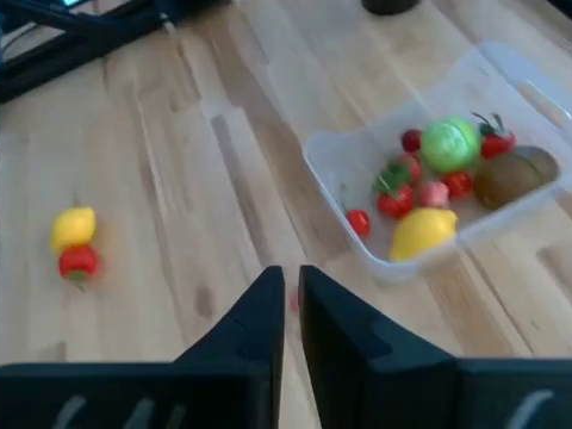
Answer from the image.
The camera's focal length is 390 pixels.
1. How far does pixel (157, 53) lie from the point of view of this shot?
22.3 inches.
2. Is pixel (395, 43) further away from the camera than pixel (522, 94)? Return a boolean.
True
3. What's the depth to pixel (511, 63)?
16.9 inches.
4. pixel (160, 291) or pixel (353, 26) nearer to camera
Pixel (160, 291).
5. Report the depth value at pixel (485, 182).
13.5 inches.
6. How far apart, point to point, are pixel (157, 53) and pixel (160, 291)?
14.7 inches.
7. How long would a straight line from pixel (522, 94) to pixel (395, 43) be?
6.1 inches.
